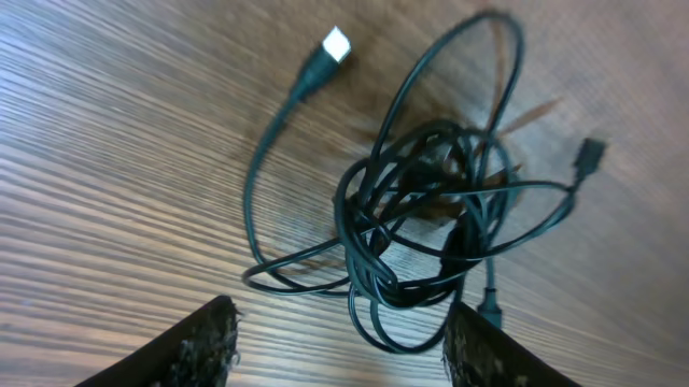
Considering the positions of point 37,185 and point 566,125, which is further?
point 566,125

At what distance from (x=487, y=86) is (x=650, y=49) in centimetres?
9.2

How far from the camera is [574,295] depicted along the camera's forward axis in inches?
11.45

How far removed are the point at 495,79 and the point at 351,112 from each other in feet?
0.235

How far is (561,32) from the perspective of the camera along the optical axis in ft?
0.525

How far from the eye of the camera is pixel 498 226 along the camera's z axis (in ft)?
0.686

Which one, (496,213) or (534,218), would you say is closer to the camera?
(496,213)

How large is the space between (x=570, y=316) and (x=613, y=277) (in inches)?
1.97

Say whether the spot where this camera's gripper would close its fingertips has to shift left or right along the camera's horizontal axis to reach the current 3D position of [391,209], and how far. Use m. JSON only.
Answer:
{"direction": "right", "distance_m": 0.024}

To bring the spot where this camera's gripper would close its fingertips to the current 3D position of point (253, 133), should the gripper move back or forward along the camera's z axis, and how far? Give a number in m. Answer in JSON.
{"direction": "forward", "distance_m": 0.057}

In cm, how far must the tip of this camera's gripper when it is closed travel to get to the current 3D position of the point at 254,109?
9.4

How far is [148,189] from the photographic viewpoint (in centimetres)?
15.5

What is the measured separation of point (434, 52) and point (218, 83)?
0.092 meters

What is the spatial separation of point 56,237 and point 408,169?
0.542 feet

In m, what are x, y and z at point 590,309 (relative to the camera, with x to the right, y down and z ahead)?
(0.221, 0.103, 0.311)

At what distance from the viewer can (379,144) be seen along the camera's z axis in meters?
0.165

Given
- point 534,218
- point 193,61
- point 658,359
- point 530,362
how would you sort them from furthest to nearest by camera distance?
point 658,359 → point 534,218 → point 193,61 → point 530,362

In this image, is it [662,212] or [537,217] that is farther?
[662,212]

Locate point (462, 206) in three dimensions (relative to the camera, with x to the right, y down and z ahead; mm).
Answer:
(69, 7, 205)

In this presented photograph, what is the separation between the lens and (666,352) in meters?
0.410

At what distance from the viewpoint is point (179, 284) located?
18.8 centimetres

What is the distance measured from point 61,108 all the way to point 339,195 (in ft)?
0.365

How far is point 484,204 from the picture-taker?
18.3 centimetres

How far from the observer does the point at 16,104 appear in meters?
0.126

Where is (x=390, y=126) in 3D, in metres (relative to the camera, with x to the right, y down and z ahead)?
(0.021, -0.032, 0.166)

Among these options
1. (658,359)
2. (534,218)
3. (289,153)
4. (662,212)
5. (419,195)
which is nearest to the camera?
(289,153)

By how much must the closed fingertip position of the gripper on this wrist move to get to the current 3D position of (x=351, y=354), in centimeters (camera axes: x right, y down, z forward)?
(0.6, 8.6, 16.6)
